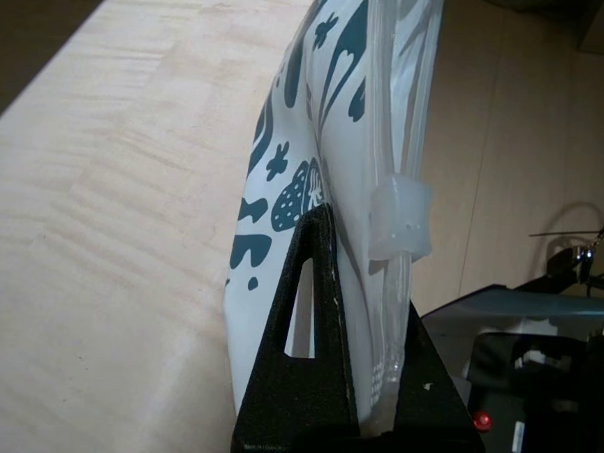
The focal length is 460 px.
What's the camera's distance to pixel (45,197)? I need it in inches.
around 9.7 inches
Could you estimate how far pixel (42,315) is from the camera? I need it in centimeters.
around 20.8 centimeters
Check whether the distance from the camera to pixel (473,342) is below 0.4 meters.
no
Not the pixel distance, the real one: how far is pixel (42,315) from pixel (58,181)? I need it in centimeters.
around 8.1 centimeters
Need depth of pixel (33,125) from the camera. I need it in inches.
around 10.9 inches
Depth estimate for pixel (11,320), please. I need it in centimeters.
around 20.8 centimeters
